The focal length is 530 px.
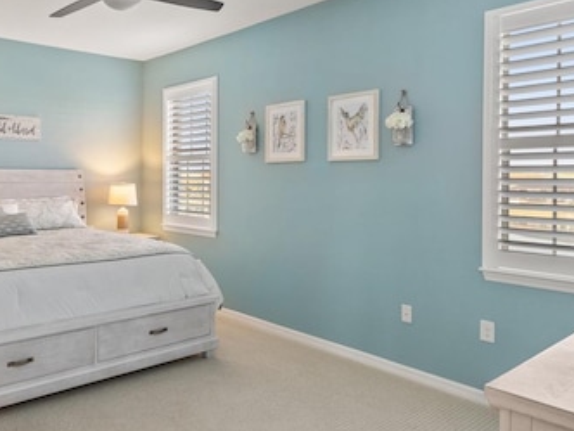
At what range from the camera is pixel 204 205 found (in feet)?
17.3

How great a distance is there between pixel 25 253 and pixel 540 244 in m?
3.05

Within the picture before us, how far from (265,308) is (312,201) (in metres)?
1.08

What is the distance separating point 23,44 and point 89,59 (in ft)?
2.39

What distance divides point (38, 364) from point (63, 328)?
236mm

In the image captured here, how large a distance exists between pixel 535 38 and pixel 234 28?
2.53 metres

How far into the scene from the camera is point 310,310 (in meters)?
4.31

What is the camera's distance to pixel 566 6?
2979 millimetres

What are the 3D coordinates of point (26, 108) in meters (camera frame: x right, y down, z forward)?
(-2.62, -1.08, 4.92)

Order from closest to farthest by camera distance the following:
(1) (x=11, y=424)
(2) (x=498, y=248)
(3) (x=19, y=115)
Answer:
(1) (x=11, y=424) → (2) (x=498, y=248) → (3) (x=19, y=115)

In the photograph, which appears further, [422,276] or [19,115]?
[19,115]

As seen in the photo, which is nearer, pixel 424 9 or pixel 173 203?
pixel 424 9

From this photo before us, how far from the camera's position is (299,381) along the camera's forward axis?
356cm

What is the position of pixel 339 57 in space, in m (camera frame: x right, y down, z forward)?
(0.38, -1.18, 4.01)

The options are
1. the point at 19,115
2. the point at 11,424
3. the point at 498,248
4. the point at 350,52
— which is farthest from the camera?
the point at 19,115

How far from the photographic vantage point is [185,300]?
12.0ft

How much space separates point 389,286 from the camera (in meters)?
3.81

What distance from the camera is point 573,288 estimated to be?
120 inches

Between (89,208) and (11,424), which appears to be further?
(89,208)

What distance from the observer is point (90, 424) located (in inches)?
109

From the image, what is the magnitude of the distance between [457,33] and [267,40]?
169 centimetres

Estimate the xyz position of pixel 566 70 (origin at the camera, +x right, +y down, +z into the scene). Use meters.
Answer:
(1.42, -0.77, 2.99)

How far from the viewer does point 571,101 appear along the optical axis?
299cm
